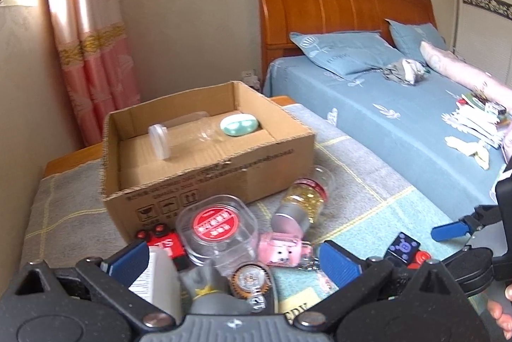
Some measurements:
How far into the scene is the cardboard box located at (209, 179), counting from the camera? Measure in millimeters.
273 mm
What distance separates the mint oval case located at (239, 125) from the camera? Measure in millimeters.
417 mm
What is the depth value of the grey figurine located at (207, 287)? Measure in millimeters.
203 mm
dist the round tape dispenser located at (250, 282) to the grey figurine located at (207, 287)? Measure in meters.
0.048 m
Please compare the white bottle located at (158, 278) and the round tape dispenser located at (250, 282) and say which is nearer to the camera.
the white bottle
